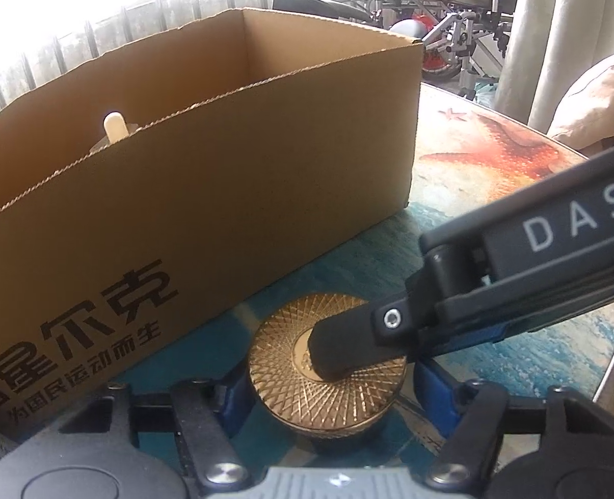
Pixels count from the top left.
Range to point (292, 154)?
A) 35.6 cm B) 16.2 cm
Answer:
B)
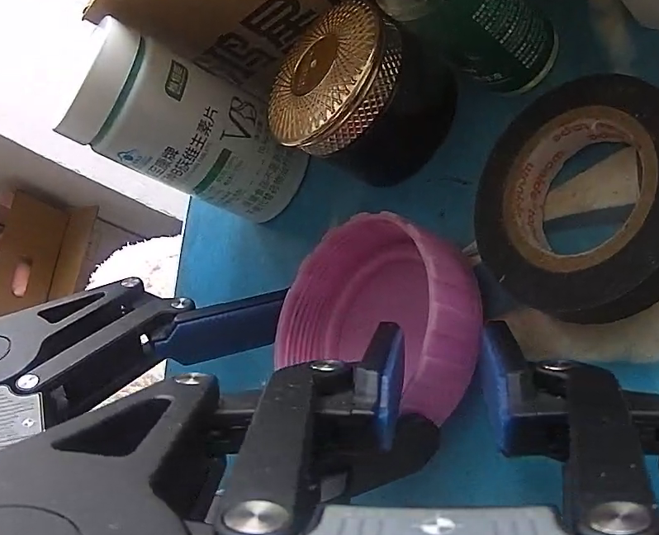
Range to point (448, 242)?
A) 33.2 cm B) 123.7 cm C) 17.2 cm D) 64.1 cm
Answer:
C)
